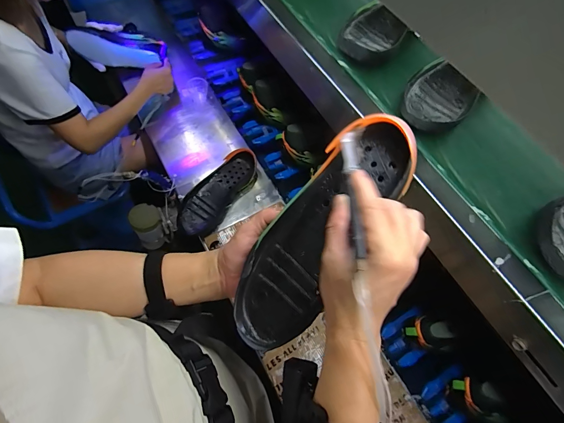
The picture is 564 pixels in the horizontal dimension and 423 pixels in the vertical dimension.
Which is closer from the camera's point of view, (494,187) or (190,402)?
(190,402)

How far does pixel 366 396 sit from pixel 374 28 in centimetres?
54.8

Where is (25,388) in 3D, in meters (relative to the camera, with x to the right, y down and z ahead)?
(-0.144, 0.099, 0.180)

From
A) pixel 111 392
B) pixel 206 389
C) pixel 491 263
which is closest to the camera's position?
pixel 111 392

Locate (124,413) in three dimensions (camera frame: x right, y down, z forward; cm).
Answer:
(-11.5, 14.9, 23.5)

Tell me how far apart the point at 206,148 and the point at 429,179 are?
0.621 m

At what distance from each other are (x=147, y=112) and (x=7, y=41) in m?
0.315

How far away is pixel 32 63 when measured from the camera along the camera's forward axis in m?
0.648

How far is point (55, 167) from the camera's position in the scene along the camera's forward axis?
0.881 meters

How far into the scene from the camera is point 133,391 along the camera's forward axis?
0.257 meters

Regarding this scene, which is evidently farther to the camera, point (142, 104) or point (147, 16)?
point (147, 16)

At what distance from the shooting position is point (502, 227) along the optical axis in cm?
40.0

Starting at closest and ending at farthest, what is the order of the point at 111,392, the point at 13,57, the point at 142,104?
the point at 111,392 → the point at 13,57 → the point at 142,104

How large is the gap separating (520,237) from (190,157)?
0.746 metres

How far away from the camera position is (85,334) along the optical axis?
257 millimetres

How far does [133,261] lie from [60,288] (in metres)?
0.077

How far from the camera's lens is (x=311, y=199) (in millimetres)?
357

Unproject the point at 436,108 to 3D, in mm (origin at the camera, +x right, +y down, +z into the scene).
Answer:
(225, -150, 464)

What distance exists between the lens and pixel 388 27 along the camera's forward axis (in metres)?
0.544

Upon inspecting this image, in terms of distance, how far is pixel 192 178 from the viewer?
0.837 m

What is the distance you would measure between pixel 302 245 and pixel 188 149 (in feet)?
2.050

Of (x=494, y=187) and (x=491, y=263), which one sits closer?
(x=491, y=263)

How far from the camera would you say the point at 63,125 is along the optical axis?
0.731m
